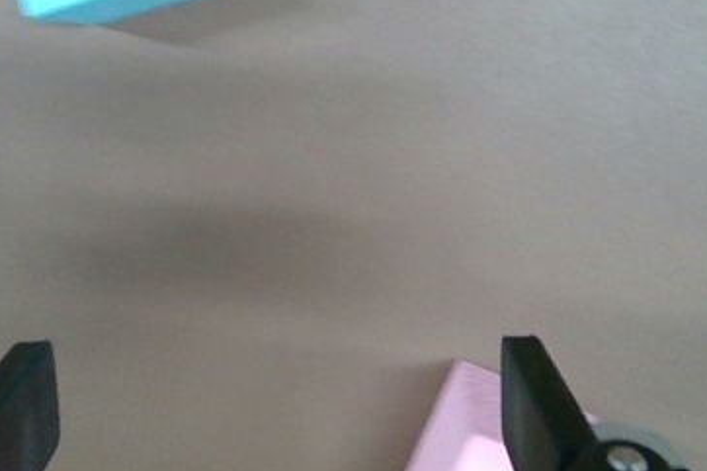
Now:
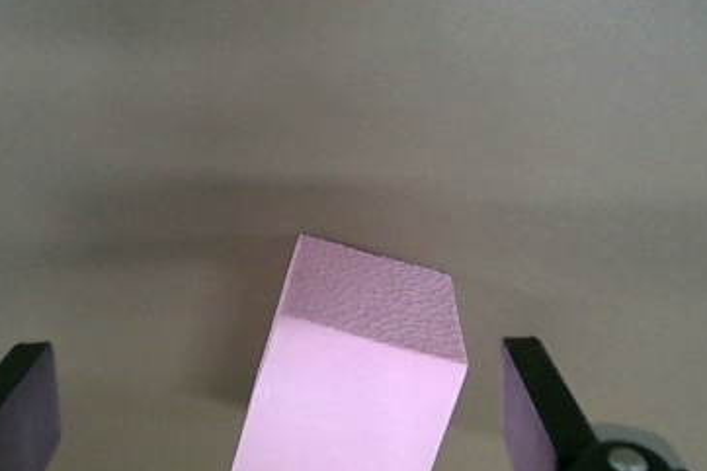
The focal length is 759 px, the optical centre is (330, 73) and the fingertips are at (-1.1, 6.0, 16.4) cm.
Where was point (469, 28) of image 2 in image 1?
[634, 189]
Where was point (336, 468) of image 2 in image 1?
out of view
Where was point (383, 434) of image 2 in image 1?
out of view
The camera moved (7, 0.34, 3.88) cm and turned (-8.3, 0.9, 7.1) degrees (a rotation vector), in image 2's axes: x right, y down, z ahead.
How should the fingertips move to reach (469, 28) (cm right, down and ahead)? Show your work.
Match in image 1: (634, 189)
Lens distortion: small
Without the rotation = (634, 189) rotated by (8.3, -0.9, -7.1) degrees = (623, 41)
Shift in x = 623 - 469 = 154 px
Pixels from centre = 623 - 330 = 293 px
Depth = (focal length * move right - pixels from centre * move ahead) / shift = (759 * 7 - 293 * 3.88) / 154 = (5313 - 1136.84) / 154 = 4176.16 / 154 = 27.1 cm
Right of the camera = (x - centre x) * depth / focal length = (469 - 330) * 27.1 / 759 = 5.0 cm
Down from the camera = (y - centre y) * depth / focal length = (28 - 73) * 27.1 / 759 = -1.6 cm
Offset = (right, down, depth) - fingertips = (5.0, -1.6, 27.1) - (-1.1, 6.0, 16.4) = (6.1, -7.6, 10.7) cm
Between the fingers? no
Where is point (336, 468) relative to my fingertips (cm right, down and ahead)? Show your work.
Match in image 1: out of view, so can't triangulate
Depth ~ 23.6 cm
Right of the camera = (x - centre x) * depth / focal length = (336 - 330) * 23.6 / 759 = 0.2 cm
Down from the camera = (y - centre y) * depth / focal length = (468 - 73) * 23.6 / 759 = 12.3 cm
Offset = (right, down, depth) - fingertips = (0.2, 12.3, 23.6) - (-1.1, 6.0, 16.4) = (1.3, 6.3, 7.2) cm
Between the fingers? no
